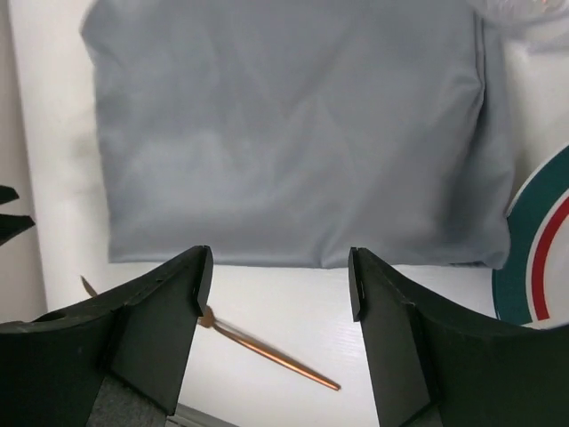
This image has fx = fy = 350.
| the plate at x=538, y=258 z distance from camera | 195 mm |
| the plate at x=538, y=258 left-right relation to gripper | right |
